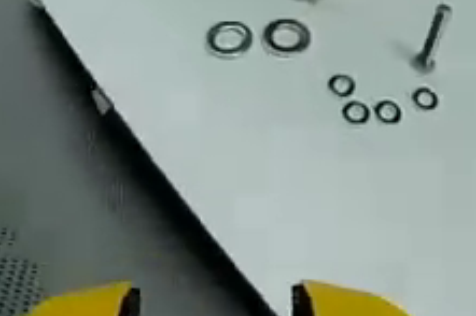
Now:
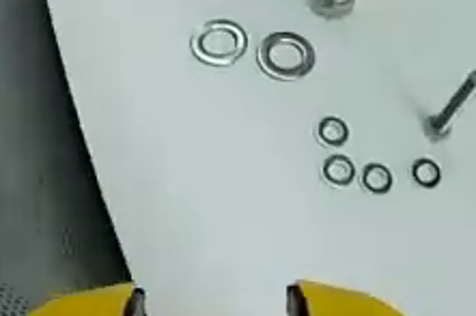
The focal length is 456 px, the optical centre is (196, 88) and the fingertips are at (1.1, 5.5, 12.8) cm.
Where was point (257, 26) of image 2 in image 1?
[255, 20]
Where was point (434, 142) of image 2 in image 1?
[424, 74]
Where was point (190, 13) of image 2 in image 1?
[195, 23]
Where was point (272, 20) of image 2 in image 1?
[266, 13]
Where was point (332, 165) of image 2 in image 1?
[349, 110]
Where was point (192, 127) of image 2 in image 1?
[225, 109]
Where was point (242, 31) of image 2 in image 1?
[244, 27]
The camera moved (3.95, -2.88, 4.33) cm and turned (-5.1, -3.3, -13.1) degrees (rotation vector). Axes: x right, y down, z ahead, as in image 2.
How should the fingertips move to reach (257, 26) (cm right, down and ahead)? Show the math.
Same point in image 1: (255, 20)
Lens distortion: small
Corrected for the turn = (255, 20) rotated by (5.1, 3.3, 13.1) degrees = (302, -4)
Parallax in x = 302 − 257 = 45 px
Pixels from centre = 302 − 196 = 106 px
Depth = (focal length × move right − pixels from centre × move ahead) ÷ parallax = (456 × 3.95 − 106 × 4.33) ÷ 45 = (1801.2 − 458.98) ÷ 45 = 1342.22 ÷ 45 = 29.8 cm
Right of the camera = (x − centre x) × depth ÷ focal length = (257 − 196) × 29.8 ÷ 456 = 4.0 cm
Down from the camera = (y − centre y) × depth ÷ focal length = (26 − 88) × 29.8 ÷ 456 = -4.1 cm
From the fingertips = (right, down, depth) − fingertips = (4.0, -4.1, 29.8) − (1.1, 5.5, 12.8) = (2.9, -9.6, 17.0) cm
Between the fingers? no
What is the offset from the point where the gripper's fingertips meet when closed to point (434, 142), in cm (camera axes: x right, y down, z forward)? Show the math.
Same point in image 1: (424, 74)
Lens distortion: noticeable, but triangulation still works here
Corrected for the turn = (424, 74) rotated by (5.1, 3.3, 13.1) degrees = (460, 89)
Parallax in y = 89 − 142 = -53 px
Pixels from centre = 89 − 88 = 1 px
Depth = (focal length × move down − pixels from centre × move ahead) ÷ parallax = (456 × (-2.88) − 1 × 4.33) ÷ (-53) = (-1313.28 − 4.33) ÷ (-53) = -1317.61 ÷ (-53) = 24.9 cm
Right of the camera ≈ 14.4 cm
Down from the camera ≈ 3.3 cm
From the fingertips = (right, down, depth) − fingertips = (14.4, 3.3, 24.9) − (1.1, 5.5, 12.8) = (13.3, -2.2, 12.1) cm
Between the fingers? no
